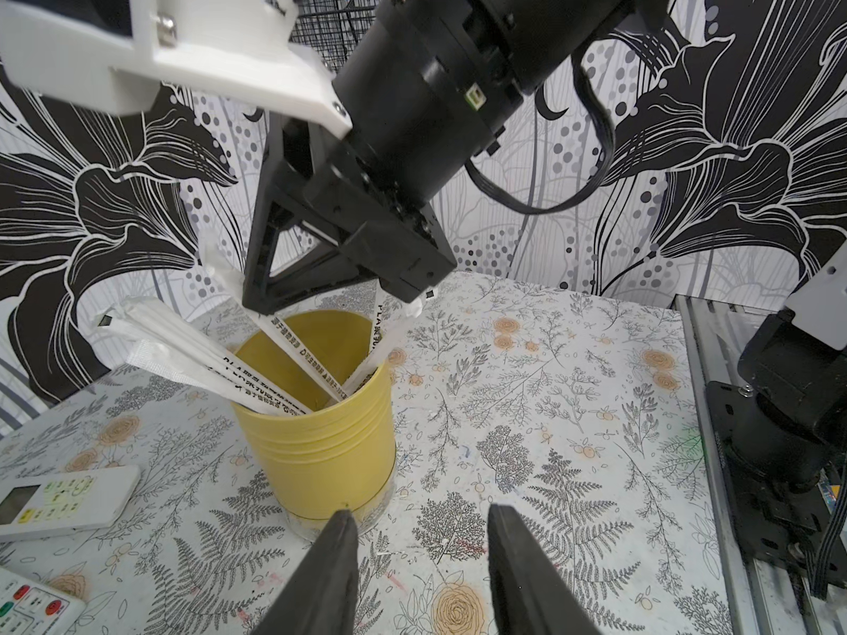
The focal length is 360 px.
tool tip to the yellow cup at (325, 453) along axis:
10.9 cm.
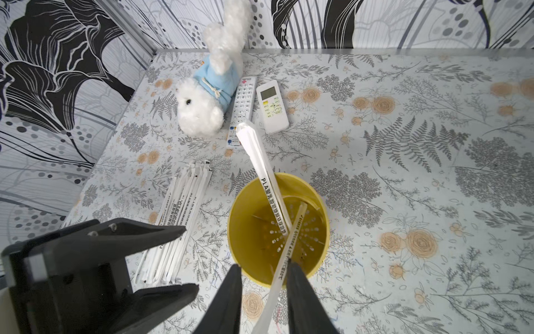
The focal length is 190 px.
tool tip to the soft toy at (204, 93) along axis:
36.3 cm.
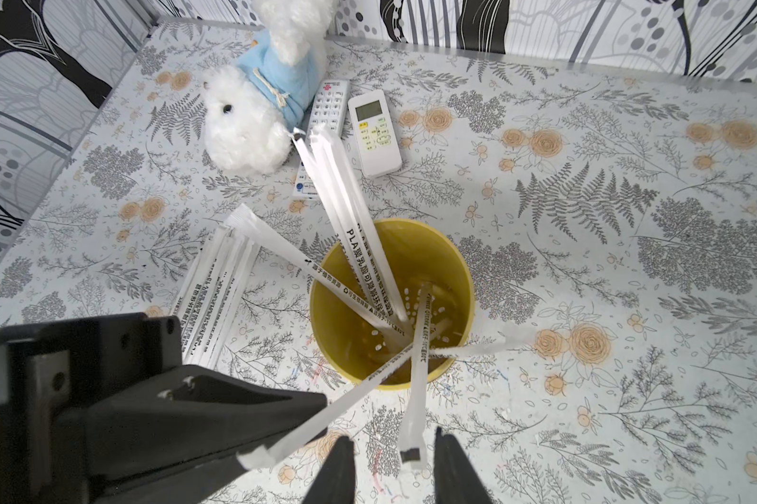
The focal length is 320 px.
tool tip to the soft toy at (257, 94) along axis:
37.8 cm.
